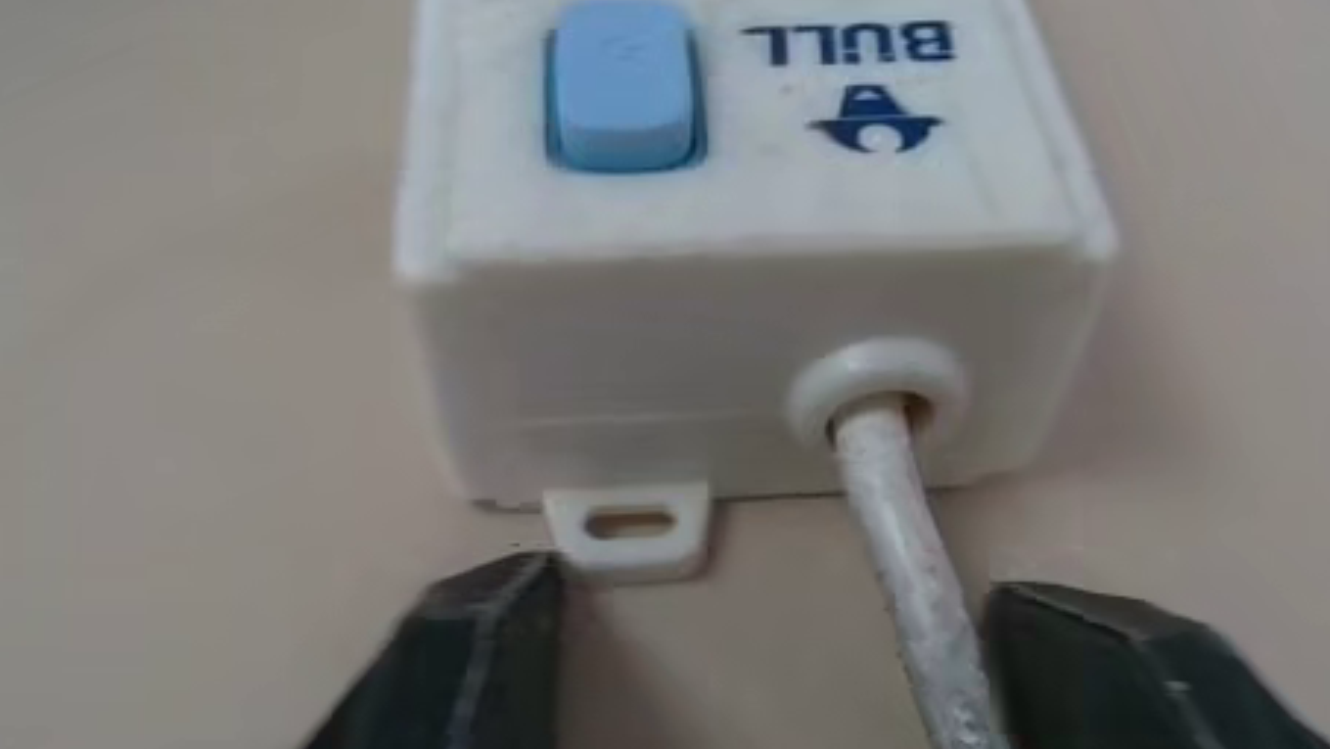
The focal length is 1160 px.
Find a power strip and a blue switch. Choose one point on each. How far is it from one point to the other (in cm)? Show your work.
Power strip: pixel (750, 168), depth ~ 9.5 cm
Blue switch: pixel (620, 89), depth ~ 9.5 cm
Difference across the image ~ 1.3 cm
Depth difference = 9.5 - 9.5 = 0.0 cm
Total distance = sqrt(difference across the image**2 + depth difference**2) = sqrt(1.3**2 + 0.0**2) = 1.3 cm
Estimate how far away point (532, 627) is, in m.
0.094
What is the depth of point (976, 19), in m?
0.109
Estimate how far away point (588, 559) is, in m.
0.107
